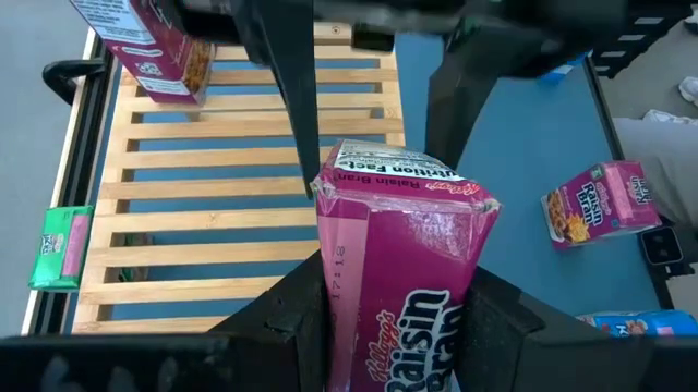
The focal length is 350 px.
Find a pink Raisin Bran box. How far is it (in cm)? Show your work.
Location: (406, 216)
Endpoints: (324, 266), (474, 266)
Apparent size = 474 − 324 = 150 px
Physical size ≈ 3.2 cm
Distance from the camera = focal length × physical size / apparent size = 350 × 3.2 / 150 = 7.5 cm
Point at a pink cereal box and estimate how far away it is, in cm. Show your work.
Location: (600, 206)
Endpoints: (545, 217), (647, 189)
Apparent size = √((647 − 545)² + (217 − 189)²) = 106 px
Physical size ≈ 12.1 cm
Distance from the camera = focal length × physical size / apparent size = 350 × 12.1 / 106 = 40.0 cm
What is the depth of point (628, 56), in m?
0.69
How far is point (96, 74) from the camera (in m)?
0.49
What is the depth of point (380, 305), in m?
0.08
